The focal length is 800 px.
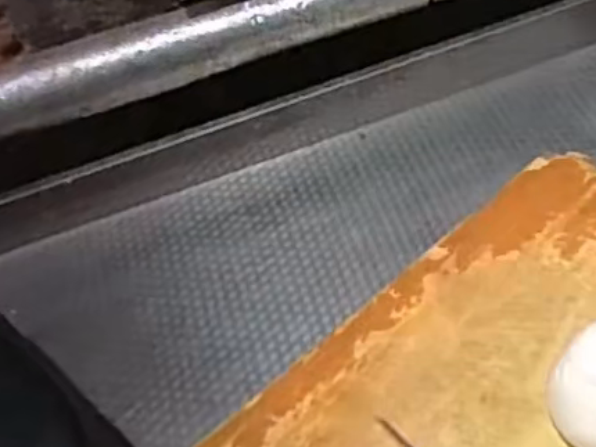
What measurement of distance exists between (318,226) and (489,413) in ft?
0.774

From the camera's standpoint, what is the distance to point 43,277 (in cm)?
74.2

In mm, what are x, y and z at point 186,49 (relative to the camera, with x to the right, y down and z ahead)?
(-92, -148, 692)

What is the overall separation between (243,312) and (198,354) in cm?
4.9

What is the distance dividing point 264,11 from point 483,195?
24.7cm

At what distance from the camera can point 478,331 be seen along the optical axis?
0.591 meters

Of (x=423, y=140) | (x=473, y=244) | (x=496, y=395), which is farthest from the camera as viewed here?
(x=423, y=140)

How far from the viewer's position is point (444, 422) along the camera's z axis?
21.81 inches

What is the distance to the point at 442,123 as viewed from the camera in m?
0.753

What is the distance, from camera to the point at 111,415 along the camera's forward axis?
62.9 cm

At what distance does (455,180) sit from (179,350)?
0.273 m

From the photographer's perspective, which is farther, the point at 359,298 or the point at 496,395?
the point at 359,298

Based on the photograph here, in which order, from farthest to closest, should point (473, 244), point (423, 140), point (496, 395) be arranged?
point (423, 140), point (473, 244), point (496, 395)

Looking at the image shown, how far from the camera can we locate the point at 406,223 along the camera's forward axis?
0.683 meters

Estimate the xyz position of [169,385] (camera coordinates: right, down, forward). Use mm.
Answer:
(-95, 123, 638)

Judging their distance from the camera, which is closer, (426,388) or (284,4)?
(426,388)

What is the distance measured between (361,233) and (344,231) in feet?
0.051

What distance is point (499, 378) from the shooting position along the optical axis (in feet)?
1.855

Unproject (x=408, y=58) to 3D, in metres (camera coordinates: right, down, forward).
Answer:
(0.105, -0.157, 0.746)

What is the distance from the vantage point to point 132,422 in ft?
2.049

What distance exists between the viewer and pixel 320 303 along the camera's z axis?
0.656 meters

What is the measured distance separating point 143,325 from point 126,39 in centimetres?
23.7
